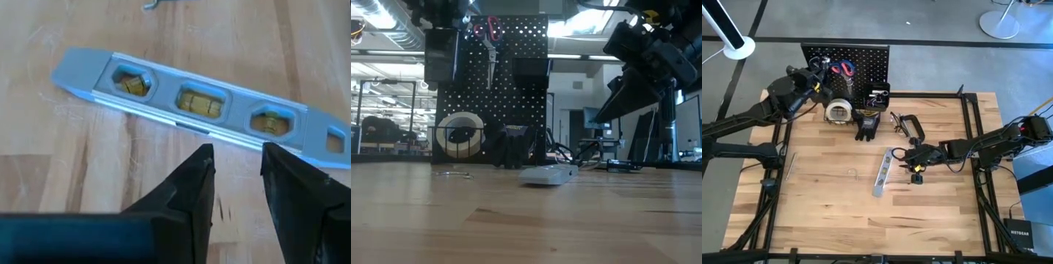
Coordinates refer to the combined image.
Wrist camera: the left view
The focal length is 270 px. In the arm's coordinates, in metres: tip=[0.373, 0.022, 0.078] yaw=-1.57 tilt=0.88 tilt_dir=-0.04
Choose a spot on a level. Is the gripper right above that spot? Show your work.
Level: at (205, 106)
Going straight down, the gripper lands at: (222, 199)
Gap right in the picture ≈ -0.013 m
Gap up in the picture ≈ 0.063 m
Picture right, in the arm's axes = (cos(yaw), sin(yaw)) = (cos(-1.57), sin(-1.57)) = (0.001, -1.000)
Picture up, in the arm's axes = (-sin(yaw), cos(yaw)) = (1.000, 0.001)
Move = gap right × picture right + gap up × picture up = -0.013 × (0.001, -1.000) + 0.063 × (1.000, 0.001) = (0.063, 0.013) m
Target = tip + move = (0.373, 0.022) + (0.063, 0.013) = (0.436, 0.035) m
Distance to move = √(0.063² + 0.013²) = 0.064 m
Lined up (within 0.02 m)? 0.064 ≥ 0.02, so no
